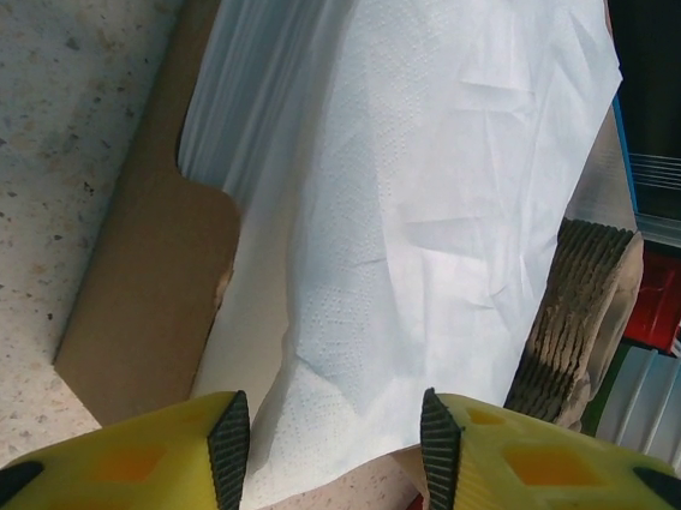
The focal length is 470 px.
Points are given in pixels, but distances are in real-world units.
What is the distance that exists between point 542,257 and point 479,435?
0.183 meters

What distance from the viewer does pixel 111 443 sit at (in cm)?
6.9

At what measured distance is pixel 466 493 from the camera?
0.067m

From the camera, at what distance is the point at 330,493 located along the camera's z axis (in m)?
0.268

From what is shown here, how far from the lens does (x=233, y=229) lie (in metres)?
0.092

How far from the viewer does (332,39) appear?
9.4cm

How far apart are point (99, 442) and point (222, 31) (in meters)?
0.083

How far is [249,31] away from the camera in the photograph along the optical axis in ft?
0.316

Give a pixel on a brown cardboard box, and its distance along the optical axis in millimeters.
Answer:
(149, 281), 107 millimeters

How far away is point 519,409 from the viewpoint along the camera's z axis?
0.894ft

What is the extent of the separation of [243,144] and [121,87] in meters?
0.050

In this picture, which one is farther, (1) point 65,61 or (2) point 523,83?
(2) point 523,83

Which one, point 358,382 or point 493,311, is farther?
point 493,311

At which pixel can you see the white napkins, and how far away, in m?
[425,174], 0.133 m

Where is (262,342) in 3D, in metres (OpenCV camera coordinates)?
(-0.017, 0.019, 0.101)

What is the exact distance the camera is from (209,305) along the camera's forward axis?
0.094 m

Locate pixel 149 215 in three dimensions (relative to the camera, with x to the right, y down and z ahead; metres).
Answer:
(-0.046, -0.010, 0.110)

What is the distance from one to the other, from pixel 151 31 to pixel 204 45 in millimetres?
22

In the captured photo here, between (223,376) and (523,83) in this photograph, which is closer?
(223,376)
